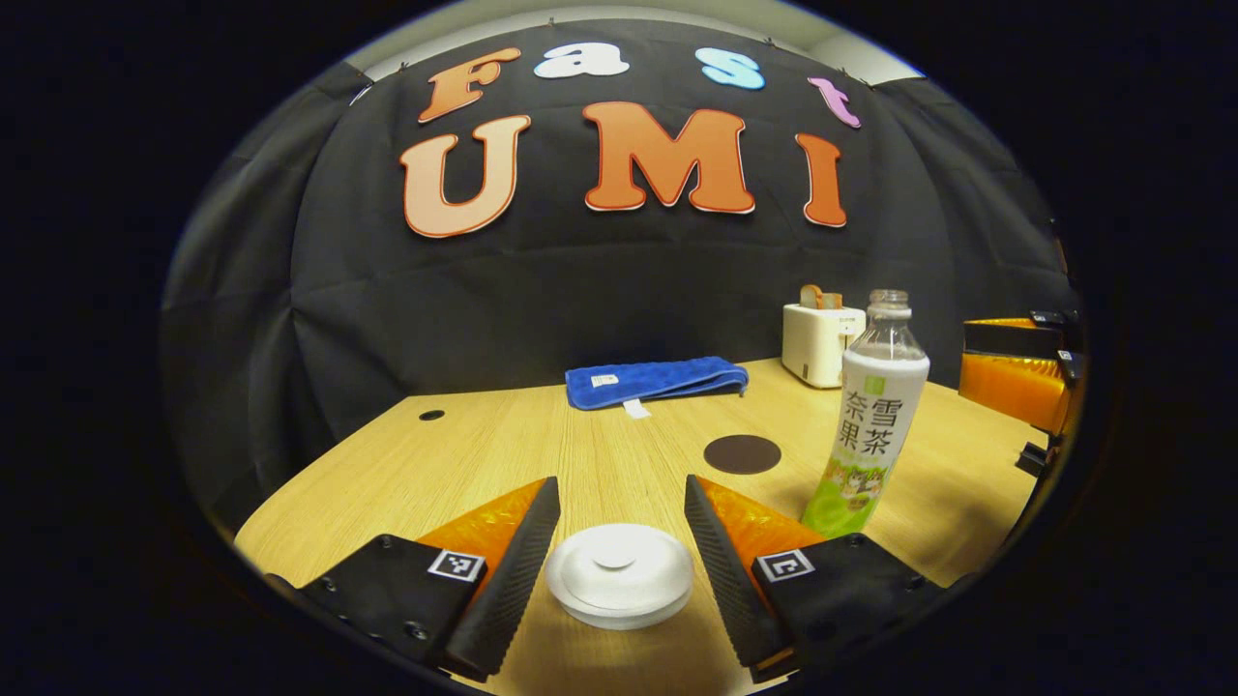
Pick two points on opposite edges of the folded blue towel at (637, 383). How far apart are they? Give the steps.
Real size ≈ 34.7 cm
Opposite edges: (567, 391), (747, 372)
Size in the image = √((747 − 567)² + (391 − 372)²) = 181 px
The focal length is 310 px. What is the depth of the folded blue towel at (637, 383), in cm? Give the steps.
Distance = focal length × real size ÷ size in the image = 310 × 34.7 ÷ 181 = 59.4 cm
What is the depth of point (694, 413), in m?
0.483
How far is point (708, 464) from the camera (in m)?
0.332
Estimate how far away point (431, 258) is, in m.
0.536
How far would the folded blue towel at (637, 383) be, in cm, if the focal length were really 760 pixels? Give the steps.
Distance = focal length × real size ÷ size in the image = 760 × 34.7 ÷ 181 = 145.7 cm
